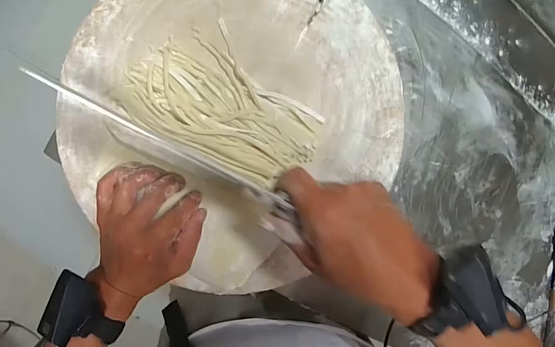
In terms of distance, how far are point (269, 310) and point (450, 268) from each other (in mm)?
340

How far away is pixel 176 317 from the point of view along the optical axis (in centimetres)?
56.1

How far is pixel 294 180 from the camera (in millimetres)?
281

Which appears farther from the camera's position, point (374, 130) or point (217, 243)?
point (374, 130)

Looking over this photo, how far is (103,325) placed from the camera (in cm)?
33.2

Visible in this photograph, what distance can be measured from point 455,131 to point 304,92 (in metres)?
0.291

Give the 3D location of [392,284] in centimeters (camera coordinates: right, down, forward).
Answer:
(8.5, 8.1, 27.4)

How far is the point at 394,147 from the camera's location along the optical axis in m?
0.435

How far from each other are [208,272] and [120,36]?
261 mm

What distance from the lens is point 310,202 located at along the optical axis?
0.276 m

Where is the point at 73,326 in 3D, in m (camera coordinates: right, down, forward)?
(-0.171, 0.142, 0.300)

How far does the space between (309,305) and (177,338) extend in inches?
7.38

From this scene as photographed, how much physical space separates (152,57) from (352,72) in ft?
0.696

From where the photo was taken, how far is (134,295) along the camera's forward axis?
359mm

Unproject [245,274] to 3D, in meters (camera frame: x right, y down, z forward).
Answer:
(-0.031, 0.104, 0.404)

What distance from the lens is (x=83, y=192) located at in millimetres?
381

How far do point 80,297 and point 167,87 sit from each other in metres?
0.216

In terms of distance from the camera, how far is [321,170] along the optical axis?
42.6 centimetres

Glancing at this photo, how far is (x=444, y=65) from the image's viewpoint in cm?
55.0
